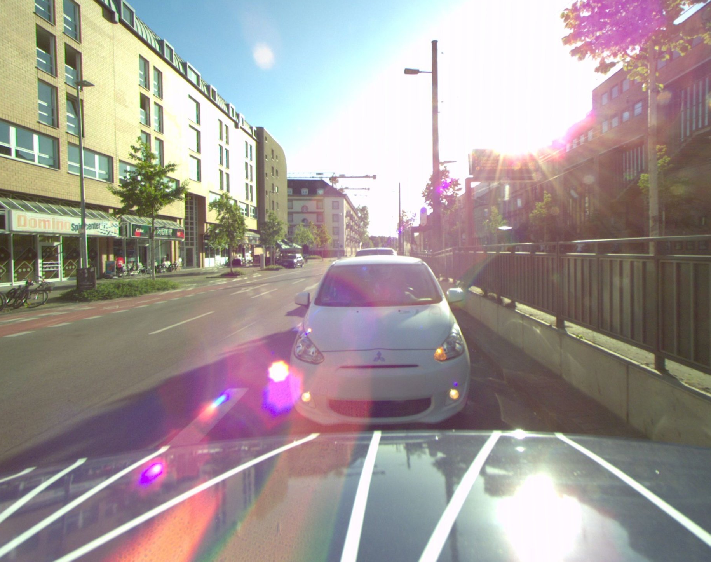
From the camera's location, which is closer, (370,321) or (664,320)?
(664,320)

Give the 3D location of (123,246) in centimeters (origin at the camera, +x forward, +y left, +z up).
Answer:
(2631, 1639, 256)

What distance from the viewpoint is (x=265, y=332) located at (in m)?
7.80

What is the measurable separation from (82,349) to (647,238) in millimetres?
44027

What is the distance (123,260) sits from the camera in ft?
86.5

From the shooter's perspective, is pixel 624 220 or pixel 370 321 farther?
pixel 624 220

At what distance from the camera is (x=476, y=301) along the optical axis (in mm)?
6935

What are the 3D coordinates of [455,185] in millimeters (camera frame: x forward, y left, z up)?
(17629, -5259, 4962)

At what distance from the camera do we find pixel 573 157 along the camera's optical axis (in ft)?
151

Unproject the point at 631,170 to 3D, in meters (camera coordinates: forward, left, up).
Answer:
(36.80, -31.13, 12.42)

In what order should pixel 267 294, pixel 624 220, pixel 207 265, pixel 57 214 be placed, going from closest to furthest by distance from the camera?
pixel 267 294 → pixel 57 214 → pixel 207 265 → pixel 624 220

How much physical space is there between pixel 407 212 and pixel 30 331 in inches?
1045

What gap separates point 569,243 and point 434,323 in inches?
2188

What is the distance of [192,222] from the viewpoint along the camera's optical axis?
120ft

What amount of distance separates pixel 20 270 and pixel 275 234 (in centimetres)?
1980

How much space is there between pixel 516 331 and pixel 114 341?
25.6 feet

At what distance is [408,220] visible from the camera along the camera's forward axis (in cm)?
3623

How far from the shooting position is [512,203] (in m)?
69.1

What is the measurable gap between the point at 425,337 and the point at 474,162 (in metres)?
6.37

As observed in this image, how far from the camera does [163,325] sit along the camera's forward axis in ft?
30.6

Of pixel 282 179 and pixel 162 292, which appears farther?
pixel 282 179

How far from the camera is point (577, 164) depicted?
45.6 meters

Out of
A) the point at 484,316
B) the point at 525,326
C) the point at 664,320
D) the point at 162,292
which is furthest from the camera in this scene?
the point at 162,292
